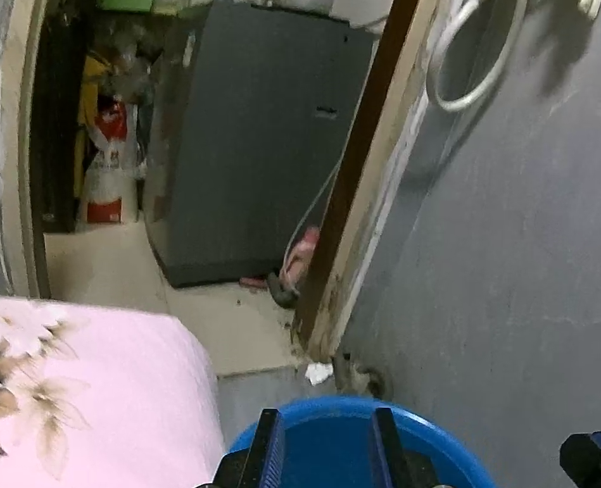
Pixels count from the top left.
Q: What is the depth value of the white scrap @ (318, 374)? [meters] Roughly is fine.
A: 0.96 meters
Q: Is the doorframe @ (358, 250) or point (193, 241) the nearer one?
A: the doorframe @ (358, 250)
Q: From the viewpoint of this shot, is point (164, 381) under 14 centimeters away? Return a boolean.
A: false
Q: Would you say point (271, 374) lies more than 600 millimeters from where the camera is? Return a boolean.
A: true
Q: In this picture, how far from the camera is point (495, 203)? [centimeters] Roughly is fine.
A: 69 centimeters
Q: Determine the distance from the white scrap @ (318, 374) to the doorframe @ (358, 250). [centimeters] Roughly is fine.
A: 34 centimeters
